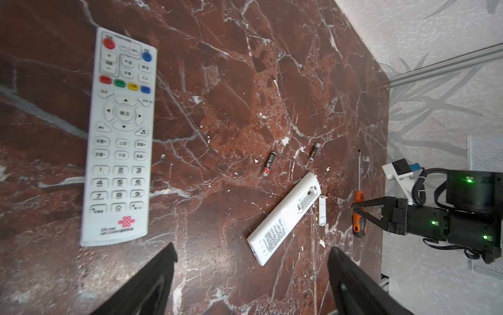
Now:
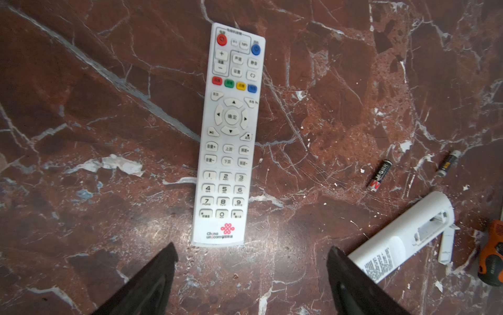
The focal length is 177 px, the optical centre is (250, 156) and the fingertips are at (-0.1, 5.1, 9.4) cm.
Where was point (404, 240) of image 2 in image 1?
[291, 210]
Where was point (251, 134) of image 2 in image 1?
[147, 129]
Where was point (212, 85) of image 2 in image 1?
[100, 84]
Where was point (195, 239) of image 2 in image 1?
[85, 238]
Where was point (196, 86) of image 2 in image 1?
[82, 84]
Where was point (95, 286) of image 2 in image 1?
out of view
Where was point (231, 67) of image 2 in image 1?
[121, 69]
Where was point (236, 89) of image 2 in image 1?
[128, 88]
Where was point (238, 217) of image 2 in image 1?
[138, 208]
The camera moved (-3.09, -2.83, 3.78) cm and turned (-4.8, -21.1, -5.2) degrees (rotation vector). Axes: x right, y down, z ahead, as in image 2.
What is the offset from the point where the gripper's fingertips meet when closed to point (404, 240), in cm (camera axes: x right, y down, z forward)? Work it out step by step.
Same point in image 1: (291, 210)
Lens distortion: small
With the camera's turn undone = (291, 210) rotated by (4.8, 21.1, 5.2) degrees = (362, 209)
Parallax in x = 362 - 404 = -42 px
Pixels from centre = 362 - 250 = 112 px
Depth = (focal length * move right - pixels from centre * move ahead) / parallax = (177 * (-3.09) - 112 * 3.78) / (-42) = (-546.93 - 423.36) / (-42) = -970.29 / (-42) = 23.1 cm
Right of the camera: about 20.2 cm
Down from the camera: about 10.2 cm
From the fingertips = (right, down, depth) - fingertips = (20.2, 10.2, 23.1) - (-0.1, 5.1, 9.4) = (20.3, 5.1, 13.7) cm
Would closing now pinch that exact spot? no
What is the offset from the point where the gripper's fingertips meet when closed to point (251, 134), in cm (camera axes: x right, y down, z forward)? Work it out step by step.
Same point in image 1: (147, 129)
Lens distortion: small
With the camera's turn undone = (147, 129) rotated by (4.8, 21.1, 5.2) degrees = (224, 112)
Parallax in x = 224 - 251 = -27 px
Pixels from centre = 224 - 250 = -26 px
Depth = (focal length * move right - pixels from centre * move ahead) / parallax = (177 * (-3.09) - (-26) * 3.78) / (-27) = (-546.93 - (-98.28)) / (-27) = -448.65 / (-27) = 16.6 cm
Right of the camera = (x - centre x) * depth / focal length = (251 - 250) * 16.6 / 177 = 0.1 cm
Down from the camera = (y - centre y) * depth / focal length = (134 - 156) * 16.6 / 177 = -2.1 cm
From the fingertips = (right, down, depth) - fingertips = (0.1, -2.1, 16.6) - (-0.1, 5.1, 9.4) = (0.2, -7.2, 7.2) cm
Would closing now pinch that exact spot? no
